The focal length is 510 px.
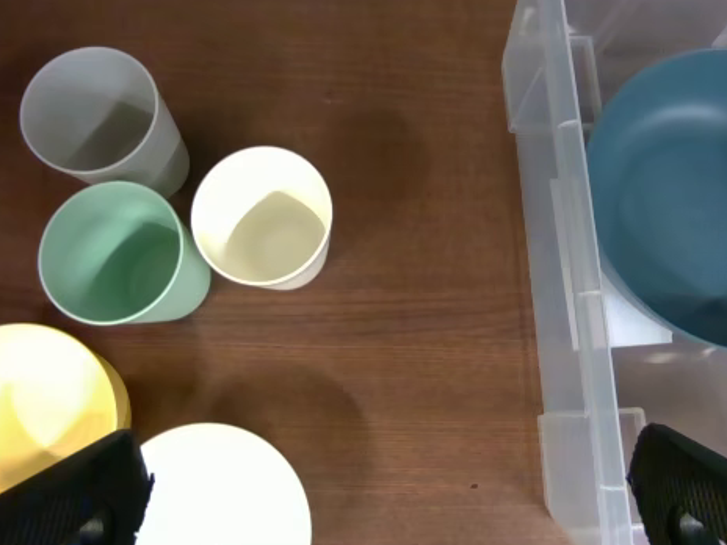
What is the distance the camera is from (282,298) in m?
0.357

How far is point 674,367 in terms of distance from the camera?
33.9 centimetres

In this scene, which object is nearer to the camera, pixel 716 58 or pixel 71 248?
pixel 71 248

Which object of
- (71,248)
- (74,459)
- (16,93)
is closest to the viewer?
(74,459)

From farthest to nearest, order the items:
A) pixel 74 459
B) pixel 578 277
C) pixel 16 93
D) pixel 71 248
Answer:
1. pixel 16 93
2. pixel 71 248
3. pixel 578 277
4. pixel 74 459

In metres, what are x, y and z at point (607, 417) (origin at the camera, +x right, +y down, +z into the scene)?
(0.105, 0.062, 0.211)

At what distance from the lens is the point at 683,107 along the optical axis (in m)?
0.363

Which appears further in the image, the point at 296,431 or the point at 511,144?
the point at 511,144

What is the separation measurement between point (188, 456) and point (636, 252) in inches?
12.93

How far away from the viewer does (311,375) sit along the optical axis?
0.345m

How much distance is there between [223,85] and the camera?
391mm

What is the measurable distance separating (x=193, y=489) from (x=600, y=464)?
24.4 centimetres

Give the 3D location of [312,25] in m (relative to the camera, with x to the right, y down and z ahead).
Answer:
(-0.039, -0.193, 0.400)

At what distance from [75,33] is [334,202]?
24.2cm

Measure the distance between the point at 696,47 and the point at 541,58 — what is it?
184 millimetres

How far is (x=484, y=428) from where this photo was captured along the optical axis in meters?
0.336

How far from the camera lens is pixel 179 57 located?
39.6 cm

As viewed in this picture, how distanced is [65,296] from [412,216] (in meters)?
0.220

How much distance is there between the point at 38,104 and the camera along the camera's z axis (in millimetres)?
301

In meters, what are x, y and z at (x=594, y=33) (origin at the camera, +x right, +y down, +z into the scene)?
(0.177, -0.183, 0.378)

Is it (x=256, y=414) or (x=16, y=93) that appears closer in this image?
(x=256, y=414)

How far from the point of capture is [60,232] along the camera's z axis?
28.5 cm

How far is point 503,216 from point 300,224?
5.77 inches
